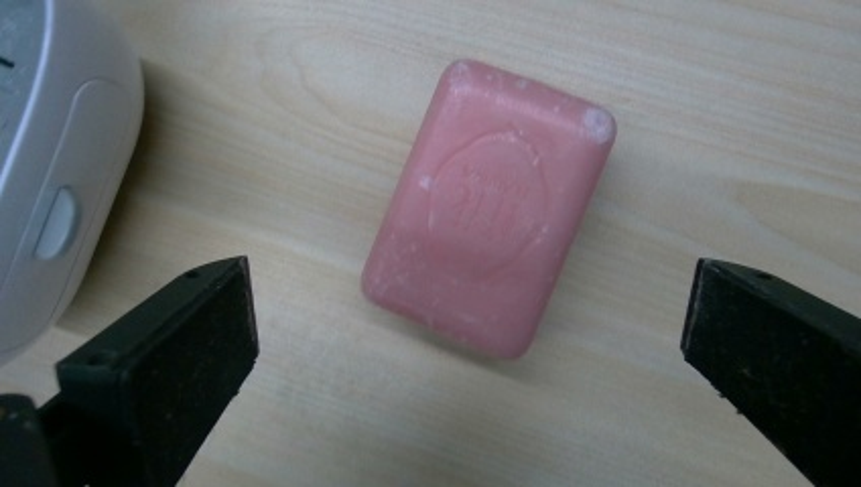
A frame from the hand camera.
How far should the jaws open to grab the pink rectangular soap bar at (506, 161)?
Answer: 4.9 centimetres
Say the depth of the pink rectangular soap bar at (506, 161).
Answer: 11.9 centimetres
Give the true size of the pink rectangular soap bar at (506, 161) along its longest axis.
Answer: 7.4 centimetres
